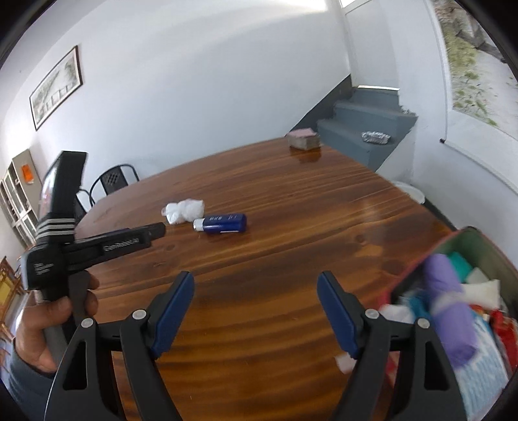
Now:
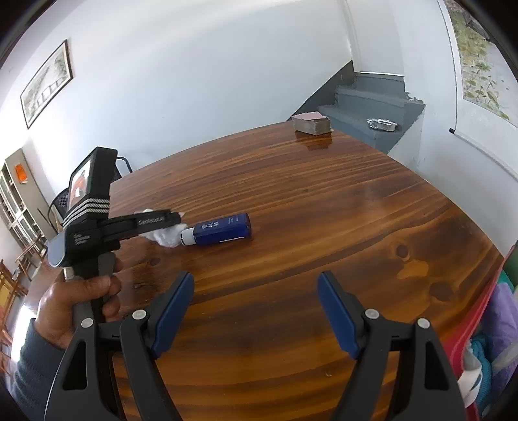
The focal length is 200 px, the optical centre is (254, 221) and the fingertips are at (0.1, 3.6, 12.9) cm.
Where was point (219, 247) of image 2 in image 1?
[220, 236]
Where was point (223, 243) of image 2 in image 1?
[223, 233]
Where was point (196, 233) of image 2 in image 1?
[204, 224]
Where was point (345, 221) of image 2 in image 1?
[318, 217]
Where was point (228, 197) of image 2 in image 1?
[228, 200]
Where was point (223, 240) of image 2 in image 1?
[223, 231]
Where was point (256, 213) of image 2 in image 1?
[250, 212]
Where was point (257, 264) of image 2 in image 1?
[249, 246]
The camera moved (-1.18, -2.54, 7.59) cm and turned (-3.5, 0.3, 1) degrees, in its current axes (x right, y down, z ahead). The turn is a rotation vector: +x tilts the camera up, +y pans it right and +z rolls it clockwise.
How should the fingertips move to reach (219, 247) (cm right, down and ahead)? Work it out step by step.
Match in image 1: (220, 236)
Lens distortion: small
Corrected for the turn = (220, 236) rotated by (3.5, -0.3, -1) degrees = (219, 224)
Shift in y = 224 - 247 = -23 px
Pixels from centre = 224 - 221 = 3 px
Depth = (focal length · move down - pixels from centre · move ahead) / shift = (200 · (-2.54) - 3 · 7.59) / (-23) = (-508 - 22.77) / (-23) = -530.77 / (-23) = 23.1 cm
Right of the camera ≈ -4.2 cm
Down from the camera ≈ 3.1 cm
From the fingertips = (right, down, depth) - fingertips = (-4.2, 3.1, 23.1) - (0.1, 3.6, 12.9) = (-4.3, -0.5, 10.2) cm
Between the fingers? no
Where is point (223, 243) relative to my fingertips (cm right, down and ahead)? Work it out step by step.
Match in image 1: (223, 233)
Lens distortion: small
Corrected for the turn = (223, 233) rotated by (3.5, -0.3, -1) degrees = (222, 221)
Shift in y = 221 - 243 = -22 px
Pixels from centre = 221 - 221 = 0 px
Depth = (focal length · move down - pixels from centre · move ahead) / shift = (200 · (-2.54) - 0 · 7.59) / (-22) = (-508 - 0) / (-22) = -508 / (-22) = 23.1 cm
Right of the camera = (x - centre x) · depth / focal length = (223 - 254) · 23.1 / 200 = -3.6 cm
Down from the camera = (y - centre y) · depth / focal length = (243 - 221) · 23.1 / 200 = 2.5 cm
From the fingertips = (right, down, depth) - fingertips = (-3.6, 2.5, 23.1) - (0.1, 3.6, 12.9) = (-3.7, -1.1, 10.2) cm
Between the fingers? no
